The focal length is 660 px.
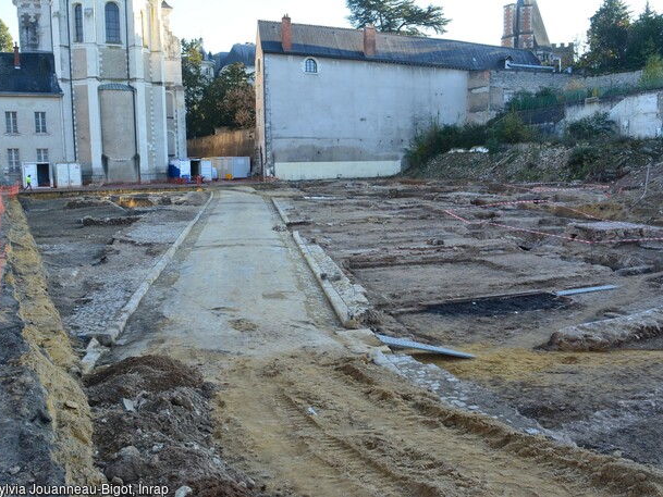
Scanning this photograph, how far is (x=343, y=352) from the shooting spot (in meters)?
7.59

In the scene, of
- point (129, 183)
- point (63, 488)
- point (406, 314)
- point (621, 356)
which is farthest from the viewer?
point (129, 183)

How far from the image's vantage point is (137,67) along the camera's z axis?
4405cm

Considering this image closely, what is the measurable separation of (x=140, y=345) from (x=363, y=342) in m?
2.71

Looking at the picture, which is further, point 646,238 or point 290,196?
point 290,196

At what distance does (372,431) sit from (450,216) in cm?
1738

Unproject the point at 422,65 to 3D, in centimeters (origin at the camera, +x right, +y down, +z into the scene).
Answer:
(719, -1438, 5204)

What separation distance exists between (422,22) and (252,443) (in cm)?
6361

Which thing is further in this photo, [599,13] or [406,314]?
[599,13]

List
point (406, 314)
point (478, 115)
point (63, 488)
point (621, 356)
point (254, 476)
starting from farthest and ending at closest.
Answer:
point (478, 115) → point (406, 314) → point (621, 356) → point (254, 476) → point (63, 488)

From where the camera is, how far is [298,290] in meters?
11.1

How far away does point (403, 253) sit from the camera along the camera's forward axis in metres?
14.7

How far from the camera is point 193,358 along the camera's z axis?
752 cm

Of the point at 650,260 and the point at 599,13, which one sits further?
the point at 599,13

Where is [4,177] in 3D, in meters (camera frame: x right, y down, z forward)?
(-21.35, -4.63, 43.23)

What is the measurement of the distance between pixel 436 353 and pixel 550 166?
30.8m

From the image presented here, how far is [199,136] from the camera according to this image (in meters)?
60.8

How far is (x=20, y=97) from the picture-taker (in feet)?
143

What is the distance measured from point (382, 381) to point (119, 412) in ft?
8.34

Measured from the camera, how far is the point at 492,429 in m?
5.23

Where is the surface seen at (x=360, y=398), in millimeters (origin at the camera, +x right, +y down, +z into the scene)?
(273, 1396, 6149)

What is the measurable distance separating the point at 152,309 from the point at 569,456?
685 centimetres

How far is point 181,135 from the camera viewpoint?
5027 cm
